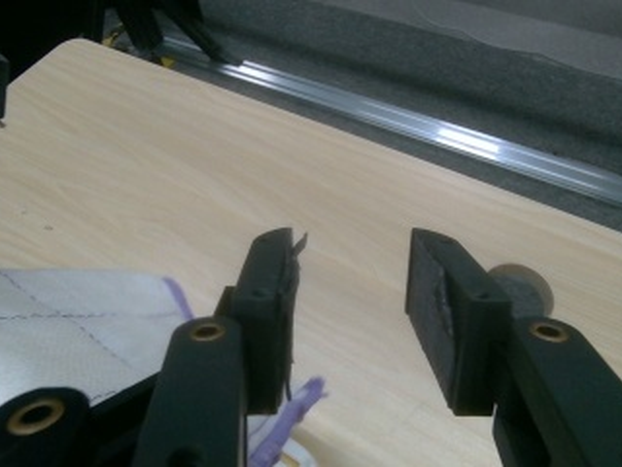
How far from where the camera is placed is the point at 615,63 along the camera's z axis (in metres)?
1.243

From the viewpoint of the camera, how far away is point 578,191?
1.050m

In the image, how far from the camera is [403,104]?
1241 mm

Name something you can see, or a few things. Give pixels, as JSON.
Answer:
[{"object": "cloth", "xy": [18, 331]}]

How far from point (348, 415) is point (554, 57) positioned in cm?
140.0

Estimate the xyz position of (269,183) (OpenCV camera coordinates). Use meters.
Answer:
(-0.036, -0.042, 0.363)

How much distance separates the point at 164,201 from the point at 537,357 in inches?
13.58

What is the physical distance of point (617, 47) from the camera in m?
1.275

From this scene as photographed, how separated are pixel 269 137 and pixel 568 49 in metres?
1.315

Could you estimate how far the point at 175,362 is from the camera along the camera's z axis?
61 mm

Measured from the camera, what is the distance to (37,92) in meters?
0.449

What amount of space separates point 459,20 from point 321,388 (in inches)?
57.50

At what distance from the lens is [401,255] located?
319 mm

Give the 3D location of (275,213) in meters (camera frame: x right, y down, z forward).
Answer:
(-0.029, -0.017, 0.348)

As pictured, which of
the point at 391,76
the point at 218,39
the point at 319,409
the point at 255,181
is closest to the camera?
the point at 319,409

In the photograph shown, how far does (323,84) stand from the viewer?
4.255ft

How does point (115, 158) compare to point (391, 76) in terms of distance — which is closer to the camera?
point (115, 158)

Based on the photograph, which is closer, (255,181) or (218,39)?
(255,181)
